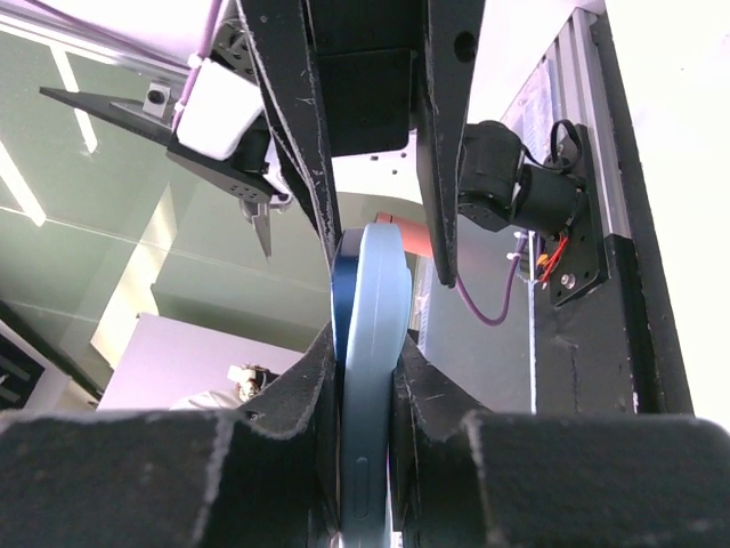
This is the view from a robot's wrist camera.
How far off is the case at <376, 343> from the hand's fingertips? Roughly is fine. approx 2 in
